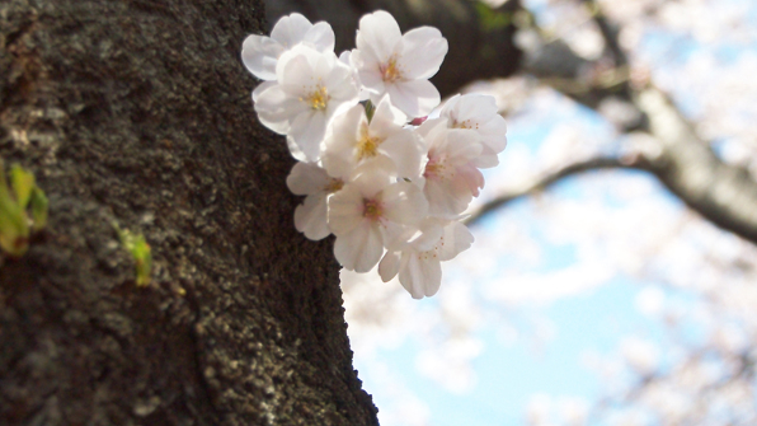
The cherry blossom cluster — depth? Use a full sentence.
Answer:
The cherry blossom cluster appears at a camera distance of 342 millimetres.
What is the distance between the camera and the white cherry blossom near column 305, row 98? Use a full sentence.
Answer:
The white cherry blossom near column 305, row 98 is at a depth of 339 millimetres.
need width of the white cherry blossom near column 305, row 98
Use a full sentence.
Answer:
Measured across, the white cherry blossom near column 305, row 98 comes to 31 millimetres.
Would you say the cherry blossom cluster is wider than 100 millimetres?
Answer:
Nope
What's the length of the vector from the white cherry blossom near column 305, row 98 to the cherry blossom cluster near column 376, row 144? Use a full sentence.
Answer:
As the crow flies, the white cherry blossom near column 305, row 98 to the cherry blossom cluster near column 376, row 144 is 27 millimetres.
